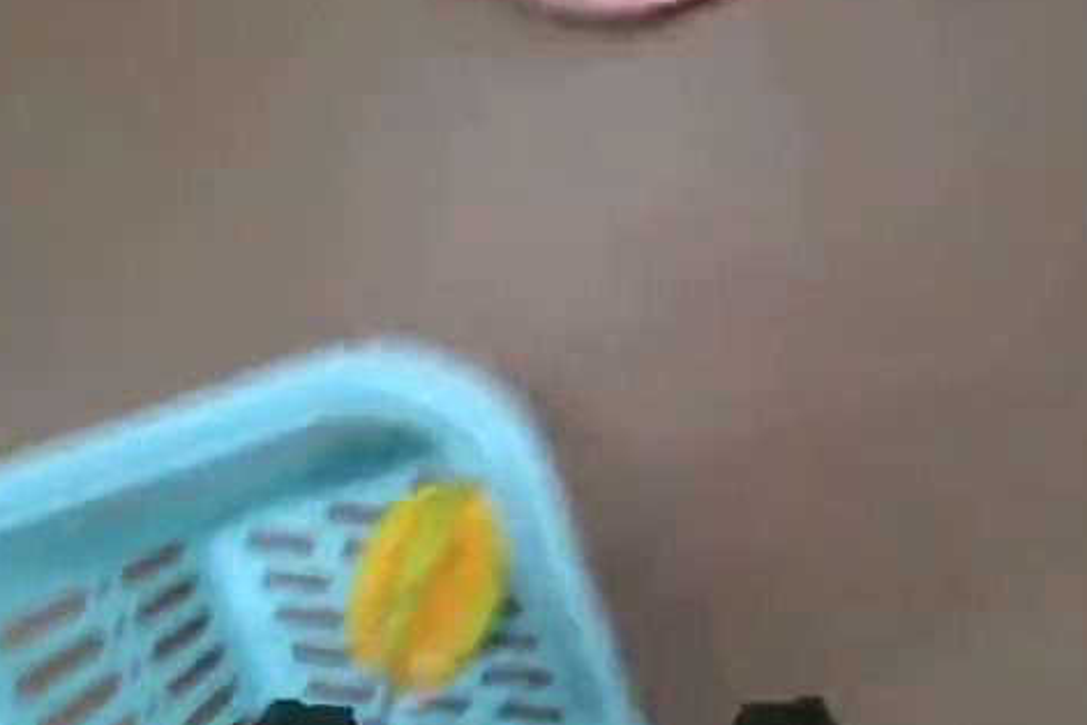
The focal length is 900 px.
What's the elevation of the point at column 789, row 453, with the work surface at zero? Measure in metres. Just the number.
0.000

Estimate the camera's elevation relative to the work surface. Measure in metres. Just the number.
0.458

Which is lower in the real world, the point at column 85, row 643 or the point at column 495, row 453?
point at column 85, row 643

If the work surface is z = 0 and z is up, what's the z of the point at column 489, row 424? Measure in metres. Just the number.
0.181

